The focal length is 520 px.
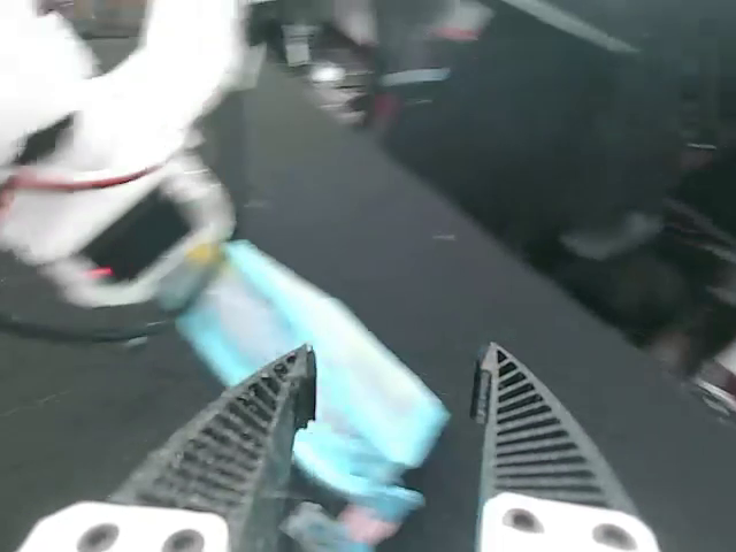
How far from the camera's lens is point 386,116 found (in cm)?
83.4

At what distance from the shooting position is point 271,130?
21.44 inches

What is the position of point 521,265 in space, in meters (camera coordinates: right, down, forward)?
(0.154, -0.006, 0.500)

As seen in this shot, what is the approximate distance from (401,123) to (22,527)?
709 mm

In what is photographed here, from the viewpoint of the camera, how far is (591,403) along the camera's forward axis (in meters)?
0.40

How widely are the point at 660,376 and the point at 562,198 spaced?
31.9 centimetres

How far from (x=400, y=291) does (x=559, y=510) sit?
1.169ft

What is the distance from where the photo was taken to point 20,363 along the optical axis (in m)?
0.31

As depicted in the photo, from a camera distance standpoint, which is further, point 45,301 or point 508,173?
point 508,173

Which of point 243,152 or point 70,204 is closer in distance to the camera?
point 70,204

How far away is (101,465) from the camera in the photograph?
0.917ft

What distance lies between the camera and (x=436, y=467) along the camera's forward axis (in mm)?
332

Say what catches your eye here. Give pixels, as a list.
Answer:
- pouch (323,368)

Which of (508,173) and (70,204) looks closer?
(70,204)

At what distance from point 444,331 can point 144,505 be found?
349 mm

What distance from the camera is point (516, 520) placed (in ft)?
0.25

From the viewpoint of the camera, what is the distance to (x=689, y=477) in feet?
1.24

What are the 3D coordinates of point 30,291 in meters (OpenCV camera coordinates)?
(-0.216, 0.013, 0.342)
